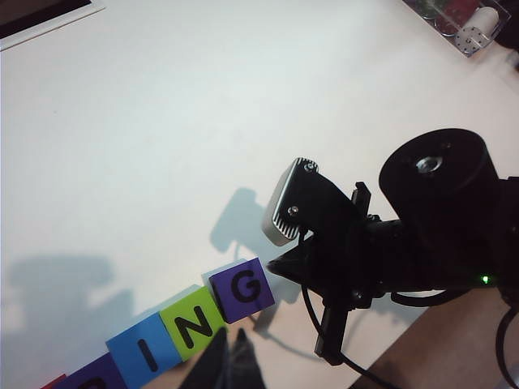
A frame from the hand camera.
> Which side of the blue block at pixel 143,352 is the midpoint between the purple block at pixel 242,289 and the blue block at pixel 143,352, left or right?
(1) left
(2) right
2
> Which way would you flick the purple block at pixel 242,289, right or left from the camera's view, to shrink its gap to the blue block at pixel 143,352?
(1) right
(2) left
2
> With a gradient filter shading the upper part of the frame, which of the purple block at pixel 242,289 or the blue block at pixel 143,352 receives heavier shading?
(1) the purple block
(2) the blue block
1
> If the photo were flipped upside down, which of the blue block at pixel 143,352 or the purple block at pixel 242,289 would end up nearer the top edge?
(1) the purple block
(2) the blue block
2
